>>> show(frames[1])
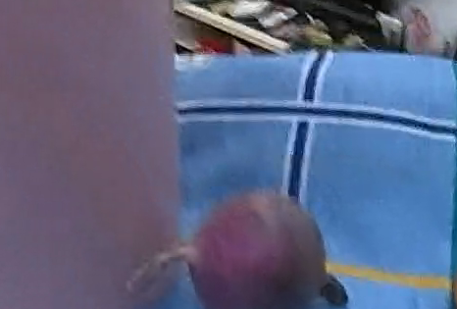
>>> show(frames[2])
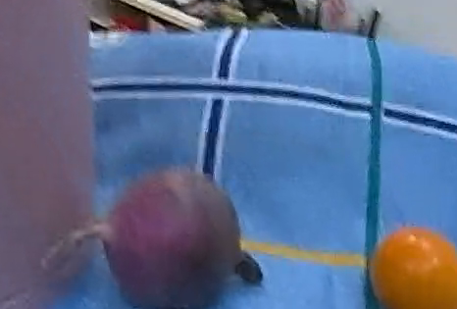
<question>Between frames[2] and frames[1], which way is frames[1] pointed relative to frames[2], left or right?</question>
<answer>left</answer>
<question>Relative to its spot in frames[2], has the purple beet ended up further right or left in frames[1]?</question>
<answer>right</answer>
